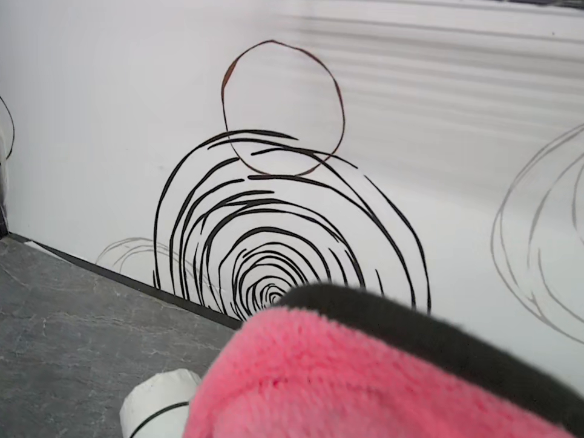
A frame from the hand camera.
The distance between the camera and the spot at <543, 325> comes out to 360 millimetres.
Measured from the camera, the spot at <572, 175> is 316 millimetres away.
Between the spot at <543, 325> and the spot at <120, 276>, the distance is 459 millimetres.
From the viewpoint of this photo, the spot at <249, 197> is 417 millimetres away.
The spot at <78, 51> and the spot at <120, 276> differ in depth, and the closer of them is the spot at <78, 51>.
